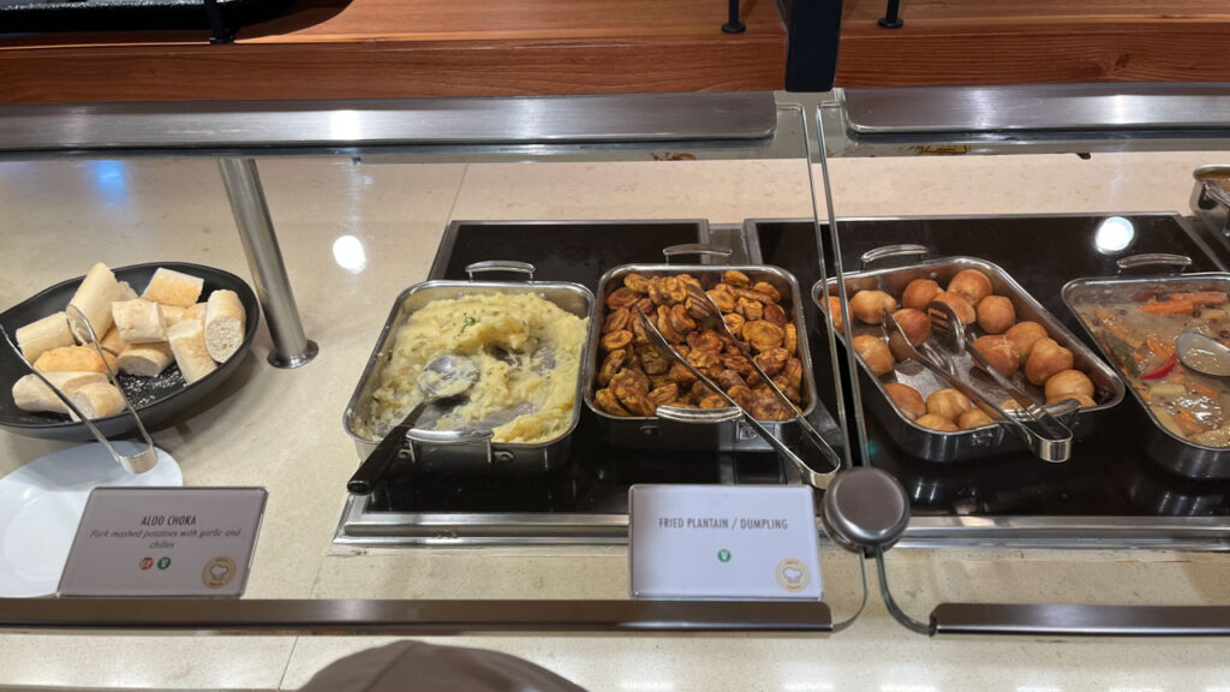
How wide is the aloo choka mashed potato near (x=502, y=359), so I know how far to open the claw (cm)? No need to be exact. 24
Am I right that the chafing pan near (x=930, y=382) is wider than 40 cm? no
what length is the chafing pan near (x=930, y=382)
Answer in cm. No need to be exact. 36
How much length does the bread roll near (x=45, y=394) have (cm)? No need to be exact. 11
